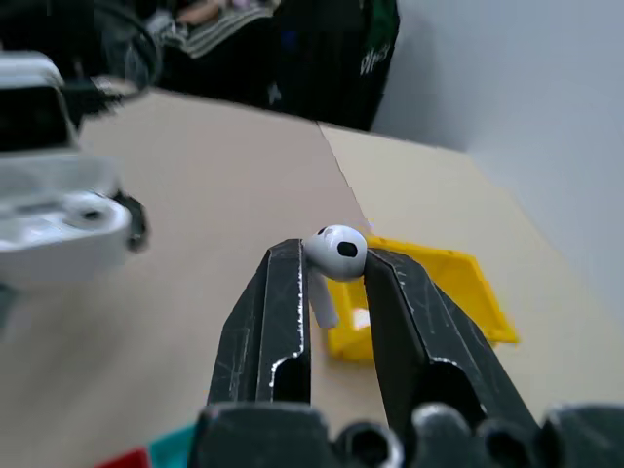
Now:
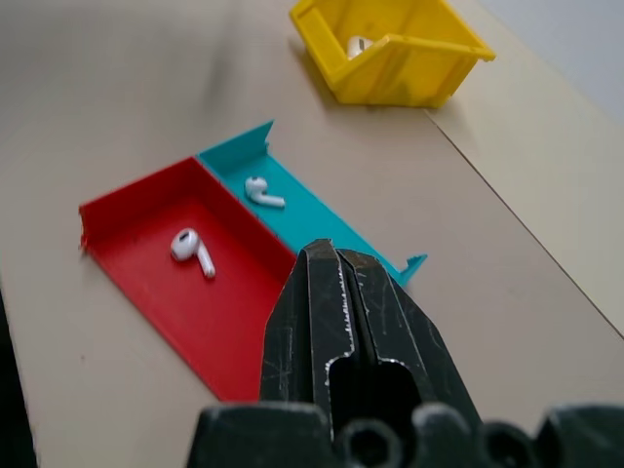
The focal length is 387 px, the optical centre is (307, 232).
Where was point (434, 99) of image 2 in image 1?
hidden
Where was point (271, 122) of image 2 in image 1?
hidden
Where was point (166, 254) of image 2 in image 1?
out of view
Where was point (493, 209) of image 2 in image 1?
out of view
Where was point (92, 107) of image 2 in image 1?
[94, 335]
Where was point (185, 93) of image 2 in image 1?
[189, 325]
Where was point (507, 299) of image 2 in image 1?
out of view
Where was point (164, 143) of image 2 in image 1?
[139, 387]
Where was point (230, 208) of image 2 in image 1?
out of view
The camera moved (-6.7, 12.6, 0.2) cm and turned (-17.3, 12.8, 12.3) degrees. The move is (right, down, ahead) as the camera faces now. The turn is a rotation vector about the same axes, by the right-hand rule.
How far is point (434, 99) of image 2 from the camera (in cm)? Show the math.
Match in image 1: hidden, so can't triangulate
Estimated depth ≈ 42.6 cm
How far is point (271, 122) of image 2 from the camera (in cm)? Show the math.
Match in image 1: hidden, so can't triangulate
Estimated depth ≈ 28.3 cm
